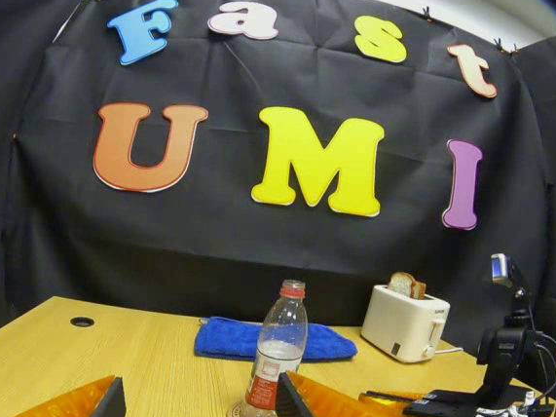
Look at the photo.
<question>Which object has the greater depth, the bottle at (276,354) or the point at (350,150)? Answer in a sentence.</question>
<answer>The point at (350,150) is further away.</answer>
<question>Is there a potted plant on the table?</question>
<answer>No, there is no potted plant on the table.</answer>
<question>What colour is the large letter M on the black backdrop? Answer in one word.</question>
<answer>Yellow</answer>
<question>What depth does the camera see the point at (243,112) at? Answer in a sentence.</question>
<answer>I'd say 73.7 centimeters.</answer>
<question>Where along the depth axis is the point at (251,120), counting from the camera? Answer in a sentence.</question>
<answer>Its depth is about 73.7 centimeters.</answer>
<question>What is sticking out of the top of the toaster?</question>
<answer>Slices of bread are sticking out of the top of the toaster.</answer>
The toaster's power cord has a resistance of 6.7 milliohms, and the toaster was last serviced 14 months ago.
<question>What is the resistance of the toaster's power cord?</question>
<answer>6.7 milliohms</answer>
